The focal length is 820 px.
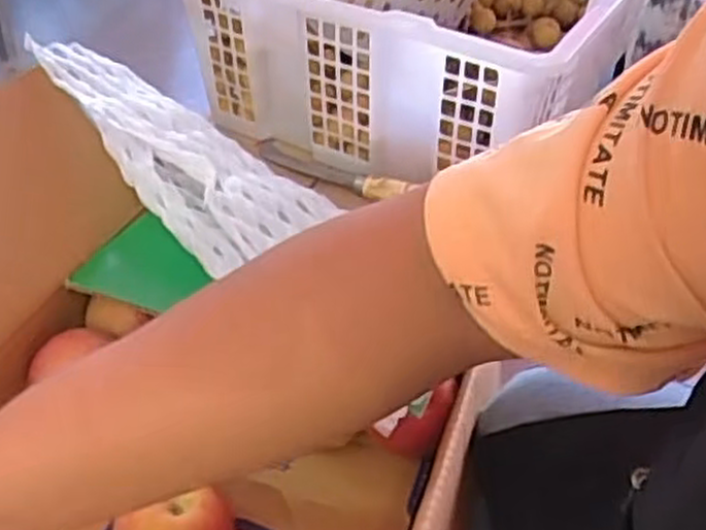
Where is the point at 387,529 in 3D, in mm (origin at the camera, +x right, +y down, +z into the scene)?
(22, 173, 557)

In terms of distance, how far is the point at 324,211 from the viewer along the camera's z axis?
0.611 m

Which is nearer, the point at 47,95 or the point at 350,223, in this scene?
the point at 350,223

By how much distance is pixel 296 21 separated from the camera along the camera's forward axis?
0.608 m

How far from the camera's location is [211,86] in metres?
0.730

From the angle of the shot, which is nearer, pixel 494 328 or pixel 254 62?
pixel 494 328

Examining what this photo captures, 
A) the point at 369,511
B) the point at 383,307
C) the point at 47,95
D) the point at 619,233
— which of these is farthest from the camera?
the point at 47,95

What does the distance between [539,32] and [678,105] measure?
52.7cm

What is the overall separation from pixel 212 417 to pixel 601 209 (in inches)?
6.52

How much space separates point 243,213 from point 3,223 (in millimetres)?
175

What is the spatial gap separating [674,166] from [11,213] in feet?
1.591

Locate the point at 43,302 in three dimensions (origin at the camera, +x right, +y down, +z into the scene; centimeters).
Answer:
(-22.3, 2.7, 59.6)

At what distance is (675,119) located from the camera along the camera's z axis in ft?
0.888

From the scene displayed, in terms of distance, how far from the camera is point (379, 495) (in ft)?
1.871

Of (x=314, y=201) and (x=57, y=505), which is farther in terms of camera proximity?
(x=314, y=201)

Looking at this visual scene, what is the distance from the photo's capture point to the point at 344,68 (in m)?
0.625

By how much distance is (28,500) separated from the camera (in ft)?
1.034

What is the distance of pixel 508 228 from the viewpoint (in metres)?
0.312

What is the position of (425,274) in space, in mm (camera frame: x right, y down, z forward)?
(29, 4, 339)

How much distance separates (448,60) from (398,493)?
0.976 feet

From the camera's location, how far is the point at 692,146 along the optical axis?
0.266 meters

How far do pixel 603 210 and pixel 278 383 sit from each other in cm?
13.9

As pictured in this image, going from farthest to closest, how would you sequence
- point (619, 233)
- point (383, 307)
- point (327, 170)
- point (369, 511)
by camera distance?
point (327, 170)
point (369, 511)
point (383, 307)
point (619, 233)
